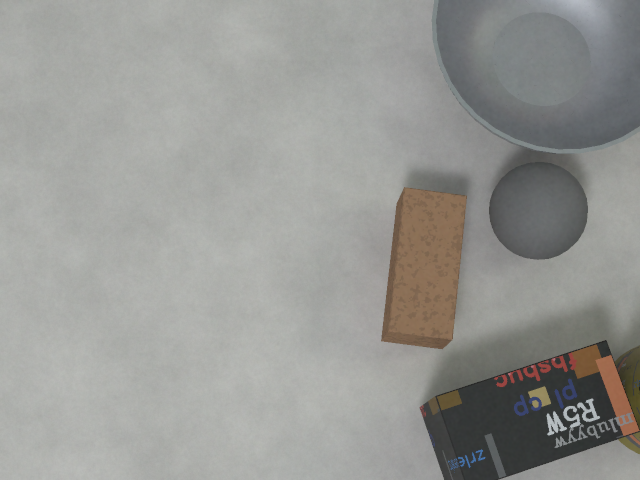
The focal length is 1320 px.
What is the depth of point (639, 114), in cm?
90.8
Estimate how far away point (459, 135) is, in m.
0.941
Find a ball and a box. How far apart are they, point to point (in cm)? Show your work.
Ball: at (538, 210), depth ≈ 86.4 cm
Box: at (424, 268), depth ≈ 87.0 cm
Difference in the image plane ≈ 8.4 cm
Depth difference = 87.0 - 86.4 = 0.6 cm
Total distance = √(difference in the image plane² + depth difference²) = √(8.4² + 0.6²) = 8.4 cm
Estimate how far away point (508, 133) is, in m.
0.911
